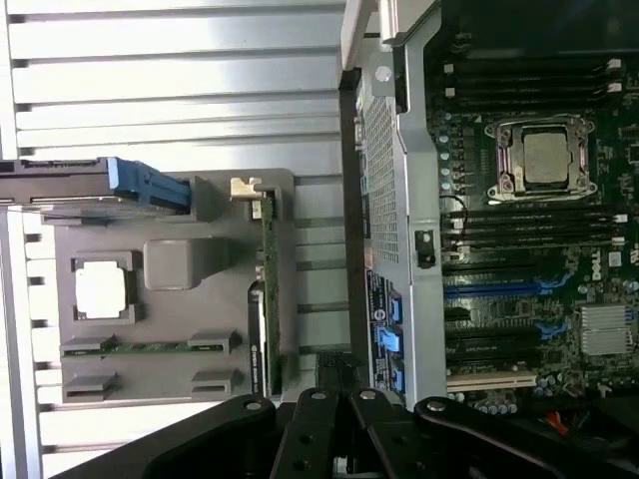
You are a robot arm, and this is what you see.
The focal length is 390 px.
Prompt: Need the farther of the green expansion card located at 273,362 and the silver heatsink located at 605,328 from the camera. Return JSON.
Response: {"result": "silver heatsink"}

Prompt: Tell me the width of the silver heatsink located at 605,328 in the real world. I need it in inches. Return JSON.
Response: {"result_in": 1.7}

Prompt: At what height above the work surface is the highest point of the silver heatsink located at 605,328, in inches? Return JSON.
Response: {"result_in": 1.1}

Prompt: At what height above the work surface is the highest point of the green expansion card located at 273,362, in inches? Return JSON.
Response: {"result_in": 2.9}

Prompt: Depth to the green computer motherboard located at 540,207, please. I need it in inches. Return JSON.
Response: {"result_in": 13.9}

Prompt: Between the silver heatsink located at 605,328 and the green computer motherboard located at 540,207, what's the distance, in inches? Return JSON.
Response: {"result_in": 4.9}

